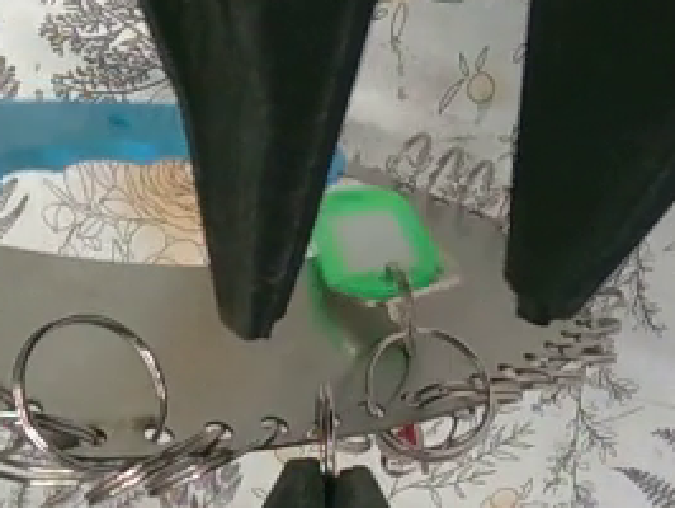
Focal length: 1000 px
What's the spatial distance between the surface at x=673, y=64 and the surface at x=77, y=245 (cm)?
Around 22.7 cm.

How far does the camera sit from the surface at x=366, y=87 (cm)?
Around 29.4 cm.

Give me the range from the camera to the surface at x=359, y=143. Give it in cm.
Around 29.9 cm.

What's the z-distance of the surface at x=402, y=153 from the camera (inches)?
Around 11.8 in.

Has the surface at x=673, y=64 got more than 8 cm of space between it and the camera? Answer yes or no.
Yes.

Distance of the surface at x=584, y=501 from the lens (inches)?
Around 13.4 in.

